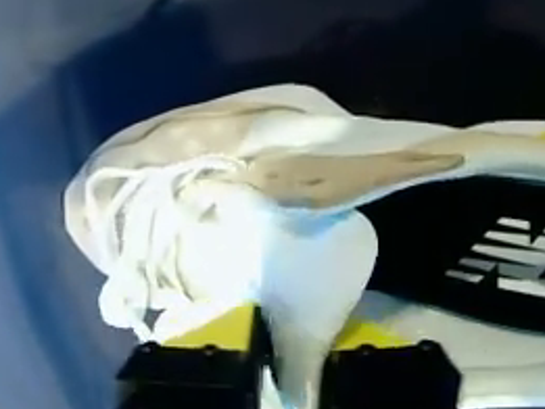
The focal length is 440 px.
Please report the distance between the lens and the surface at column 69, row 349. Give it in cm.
Looks like 35.9 centimetres.

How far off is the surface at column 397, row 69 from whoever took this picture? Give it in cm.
19.1 centimetres from the camera.

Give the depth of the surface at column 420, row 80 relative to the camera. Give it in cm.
About 18.7 centimetres.

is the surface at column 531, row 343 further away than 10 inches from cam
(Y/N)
N

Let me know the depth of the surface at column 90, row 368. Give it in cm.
Estimated at 35.0 centimetres.

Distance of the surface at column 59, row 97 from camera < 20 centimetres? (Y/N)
N

